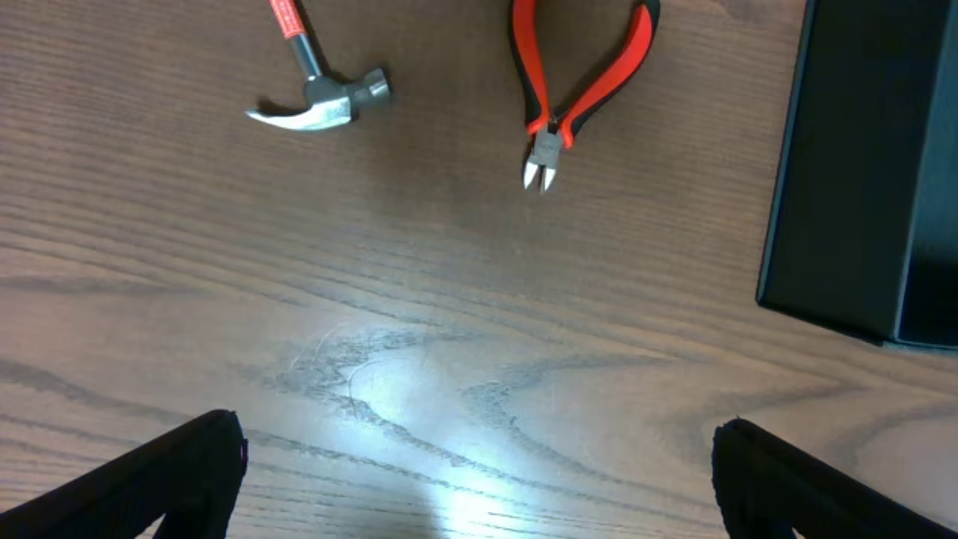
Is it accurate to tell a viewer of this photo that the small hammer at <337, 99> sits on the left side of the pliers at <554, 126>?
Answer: Yes.
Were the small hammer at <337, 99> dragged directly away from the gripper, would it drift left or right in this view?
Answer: Left.
